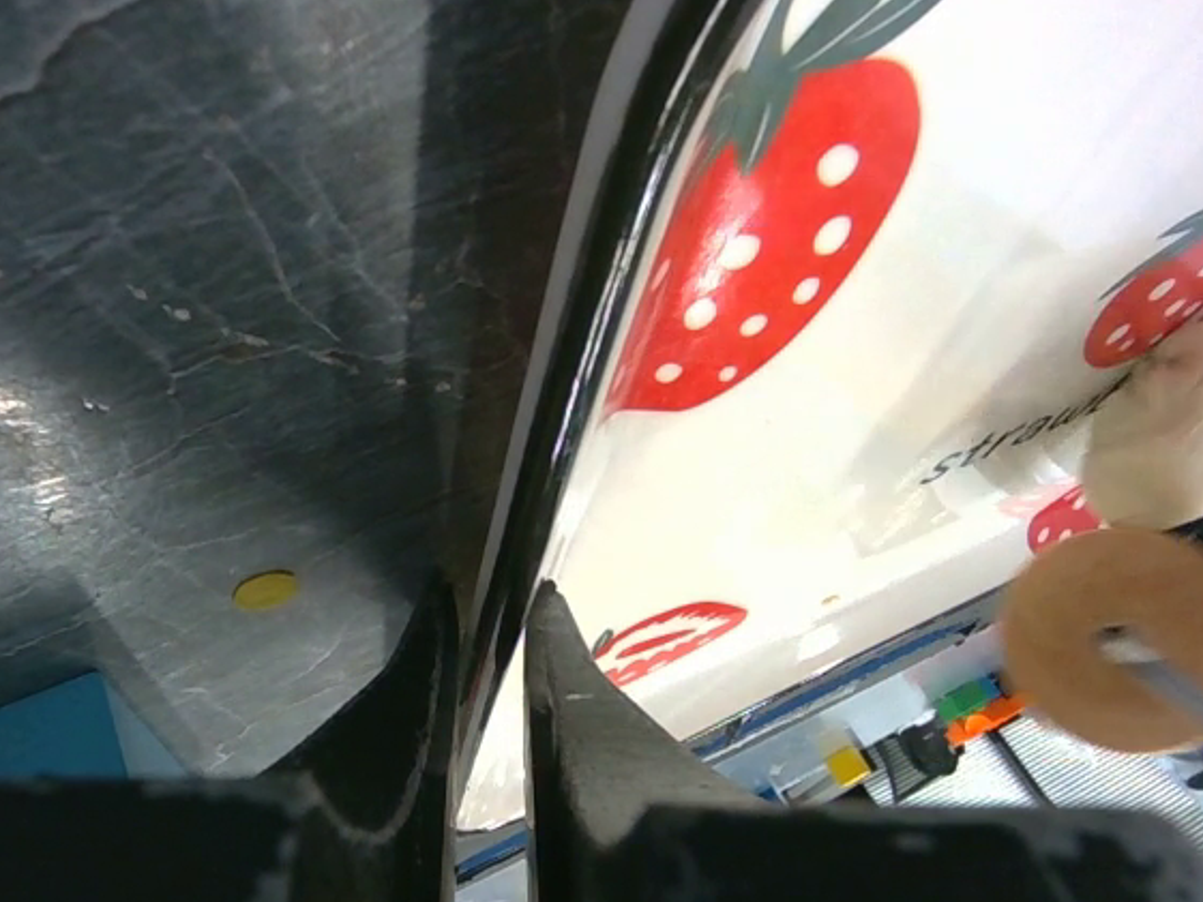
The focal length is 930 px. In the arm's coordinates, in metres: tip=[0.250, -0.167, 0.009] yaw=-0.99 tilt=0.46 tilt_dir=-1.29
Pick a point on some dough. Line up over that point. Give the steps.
Dough: at (1184, 421)
Where the gripper would land: (486, 585)
Error right in the image ≈ 0.160 m
Error up in the image ≈ -0.027 m, after correcting for the viewing angle (in raw pixels, the point is above the landing spot)
Image right, in the arm's axes = (cos(yaw), sin(yaw)) = (cos(-0.99), sin(-0.99)) = (0.549, -0.836)
Image up, in the arm's axes = (-sin(yaw), cos(yaw)) = (0.836, 0.549)
Move = error right × image right + error up × image up = 0.160 × (0.549, -0.836) + (-0.027) × (0.836, 0.549) = (0.065, -0.149) m
Goal = tip + move = (0.250, -0.167) + (0.065, -0.149) = (0.315, -0.316) m
Length of the move = √(0.065² + (-0.149)²) = 0.163 m
Lined up already (within 0.02 m)? 0.163 ≥ 0.02, so no
